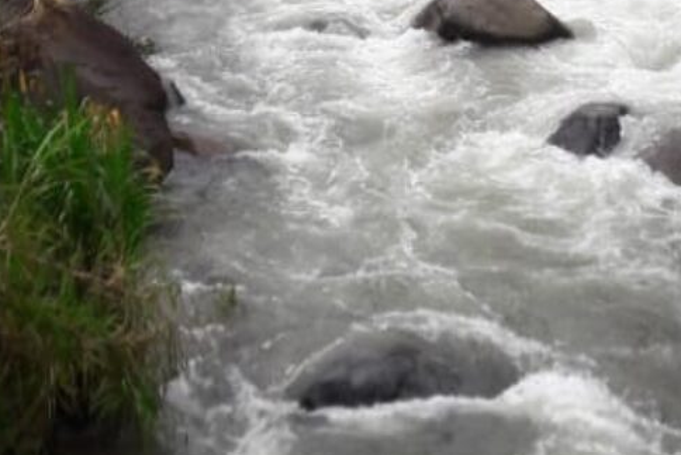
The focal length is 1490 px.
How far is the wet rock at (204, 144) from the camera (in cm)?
840.6
